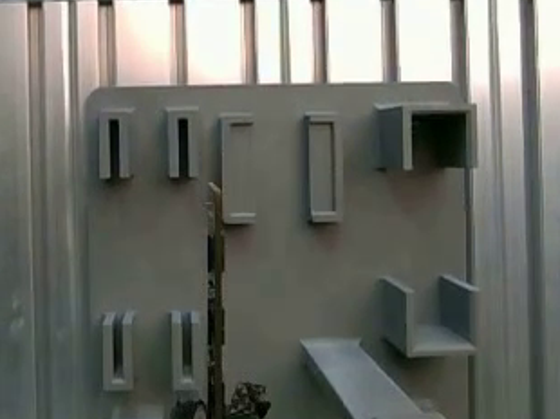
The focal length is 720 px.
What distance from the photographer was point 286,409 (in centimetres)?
41.3

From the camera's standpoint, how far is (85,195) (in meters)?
0.388

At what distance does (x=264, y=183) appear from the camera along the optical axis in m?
0.398

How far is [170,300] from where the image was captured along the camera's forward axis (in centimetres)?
39.6

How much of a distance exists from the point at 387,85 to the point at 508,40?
0.076 metres

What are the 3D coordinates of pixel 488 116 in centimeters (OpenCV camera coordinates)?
(11.6, -5.3, 42.2)

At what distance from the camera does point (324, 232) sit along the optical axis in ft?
1.333

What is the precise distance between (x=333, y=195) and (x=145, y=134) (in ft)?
0.350

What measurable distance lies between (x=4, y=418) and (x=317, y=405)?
17.4 cm

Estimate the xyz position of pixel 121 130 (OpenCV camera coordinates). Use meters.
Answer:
(-0.082, -0.041, 0.364)

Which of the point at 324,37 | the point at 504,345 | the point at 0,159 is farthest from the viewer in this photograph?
the point at 504,345

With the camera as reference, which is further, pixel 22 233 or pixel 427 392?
pixel 427 392

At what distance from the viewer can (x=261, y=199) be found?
39.9cm

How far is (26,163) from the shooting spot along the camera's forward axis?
1.252 feet

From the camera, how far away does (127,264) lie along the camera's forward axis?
15.40 inches

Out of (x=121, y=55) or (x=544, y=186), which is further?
(x=544, y=186)

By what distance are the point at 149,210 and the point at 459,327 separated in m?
0.173

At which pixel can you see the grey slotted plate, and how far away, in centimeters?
(279, 288), 40.5 centimeters
